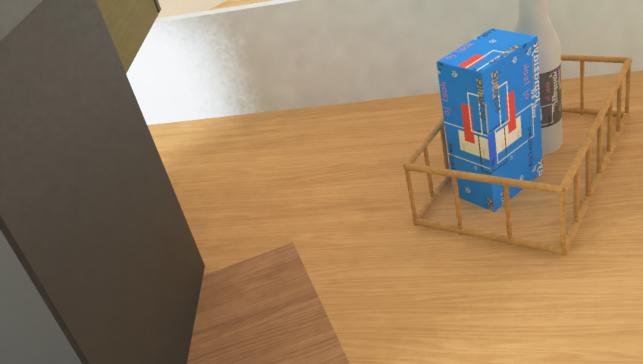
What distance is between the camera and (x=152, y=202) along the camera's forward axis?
66.7 cm

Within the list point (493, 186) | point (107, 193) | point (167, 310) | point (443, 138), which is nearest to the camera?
point (107, 193)

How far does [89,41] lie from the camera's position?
59.1 centimetres

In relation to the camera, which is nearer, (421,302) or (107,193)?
(107,193)

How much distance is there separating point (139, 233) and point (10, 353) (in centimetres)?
17.6

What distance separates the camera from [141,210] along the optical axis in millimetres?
634

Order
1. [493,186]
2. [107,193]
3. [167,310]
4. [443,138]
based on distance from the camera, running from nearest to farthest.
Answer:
[107,193] → [167,310] → [493,186] → [443,138]

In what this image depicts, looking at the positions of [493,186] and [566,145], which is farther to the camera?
[566,145]

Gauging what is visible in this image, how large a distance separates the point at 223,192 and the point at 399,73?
336mm

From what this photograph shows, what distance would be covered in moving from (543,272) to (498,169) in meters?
0.132

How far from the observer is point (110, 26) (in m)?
0.675

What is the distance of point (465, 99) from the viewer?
712 millimetres

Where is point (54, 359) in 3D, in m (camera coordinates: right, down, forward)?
(-0.190, 0.126, 0.469)

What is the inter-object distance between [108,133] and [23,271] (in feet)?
0.640

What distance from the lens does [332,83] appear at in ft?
3.507

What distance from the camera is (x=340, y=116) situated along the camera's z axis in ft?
3.447

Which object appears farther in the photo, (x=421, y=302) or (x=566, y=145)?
(x=566, y=145)

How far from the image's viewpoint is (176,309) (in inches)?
26.63

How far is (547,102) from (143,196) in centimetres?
49.0

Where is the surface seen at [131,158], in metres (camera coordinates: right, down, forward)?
(-0.183, -0.022, 0.635)

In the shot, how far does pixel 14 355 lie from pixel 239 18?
27.01 inches

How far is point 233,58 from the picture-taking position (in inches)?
42.31

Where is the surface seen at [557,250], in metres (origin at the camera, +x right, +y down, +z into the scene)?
(0.246, 0.071, 0.687)
